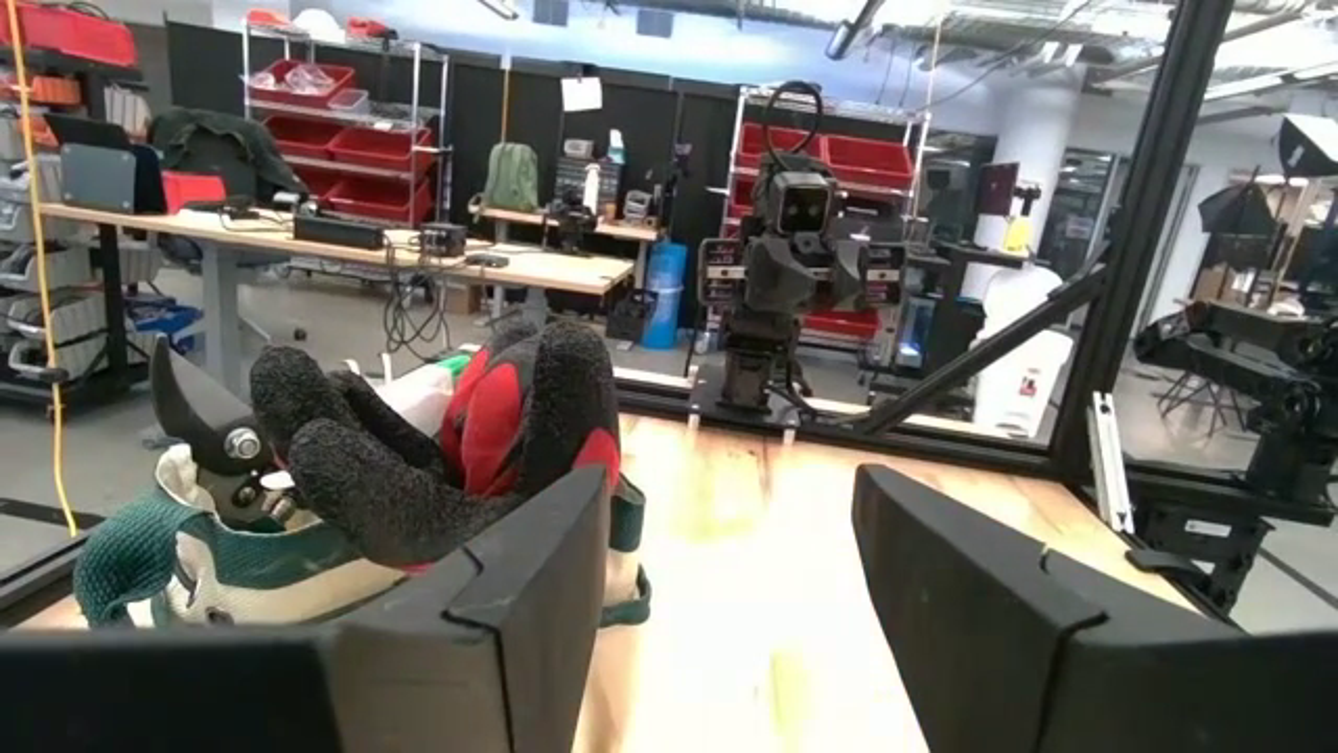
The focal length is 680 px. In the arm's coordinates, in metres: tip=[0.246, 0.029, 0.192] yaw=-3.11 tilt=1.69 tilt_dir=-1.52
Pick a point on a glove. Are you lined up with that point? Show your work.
Glove: at (450, 429)
Going straight down, the gripper lands: below the image
Error right in the image ~ -0.094 m
Error up in the image ~ 0.160 m
Image right, in the arm's axes = (cos(yaw), sin(yaw)) = (cos(-3.11), sin(-3.11)) = (-1.000, -0.032)
Image up, in the arm's axes = (-sin(yaw), cos(yaw)) = (0.032, -1.000)
Move = error right * image right + error up * image up = -0.094 * (-1.000, -0.032) + 0.160 * (0.032, -1.000) = (0.099, -0.157) m
Target = tip + move = (0.246, 0.029) + (0.099, -0.157) = (0.345, -0.128) m
Distance to move = sqrt(0.099**2 + (-0.157)**2) = 0.186 m
Lined up (within 0.02 m)? 0.186 >= 0.02, so no
